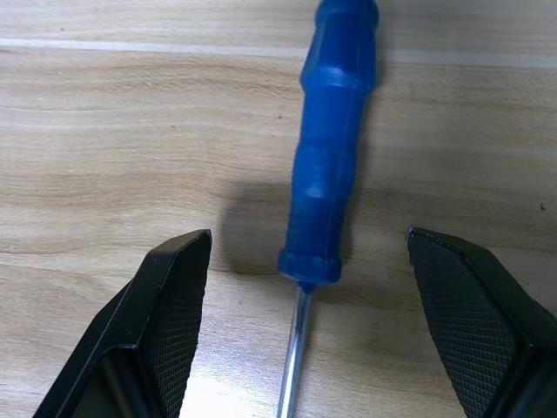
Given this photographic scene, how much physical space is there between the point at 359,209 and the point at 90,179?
9.5 cm

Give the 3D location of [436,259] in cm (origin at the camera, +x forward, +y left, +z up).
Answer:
(8.5, -3.9, -1.2)

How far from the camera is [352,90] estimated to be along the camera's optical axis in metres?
0.101

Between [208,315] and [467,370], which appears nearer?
[467,370]

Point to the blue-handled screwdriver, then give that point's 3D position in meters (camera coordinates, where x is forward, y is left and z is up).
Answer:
(335, 148), at (0.101, -0.017, 0.018)

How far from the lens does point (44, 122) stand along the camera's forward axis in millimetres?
131

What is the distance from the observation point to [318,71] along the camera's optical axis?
10.1 centimetres

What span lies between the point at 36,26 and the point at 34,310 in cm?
11.2

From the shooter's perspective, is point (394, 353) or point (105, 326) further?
point (394, 353)

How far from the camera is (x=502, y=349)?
0.061 meters

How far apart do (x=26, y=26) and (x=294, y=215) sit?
136mm

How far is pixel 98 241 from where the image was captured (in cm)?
12.1

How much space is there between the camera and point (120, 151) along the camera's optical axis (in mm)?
124

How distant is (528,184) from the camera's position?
0.345ft

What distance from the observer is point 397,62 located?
0.115 metres

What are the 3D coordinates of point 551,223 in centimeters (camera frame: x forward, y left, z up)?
(10.3, -8.3, -0.4)

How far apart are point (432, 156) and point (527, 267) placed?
0.044 metres

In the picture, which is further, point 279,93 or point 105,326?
point 279,93
